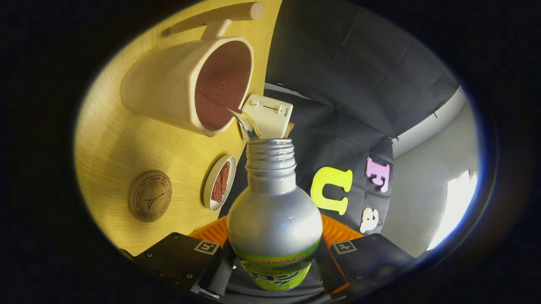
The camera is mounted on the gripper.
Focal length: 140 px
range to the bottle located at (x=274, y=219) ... 0.07 meters
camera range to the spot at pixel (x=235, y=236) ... 0.07 meters
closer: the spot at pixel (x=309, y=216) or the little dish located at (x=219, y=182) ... the spot at pixel (x=309, y=216)
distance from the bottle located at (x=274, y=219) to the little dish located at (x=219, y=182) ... 0.31 meters
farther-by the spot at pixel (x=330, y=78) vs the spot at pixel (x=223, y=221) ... 0.62 meters
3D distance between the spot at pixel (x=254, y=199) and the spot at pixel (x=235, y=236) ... 0.03 meters
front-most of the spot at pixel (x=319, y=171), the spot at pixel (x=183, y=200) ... the spot at pixel (x=183, y=200)
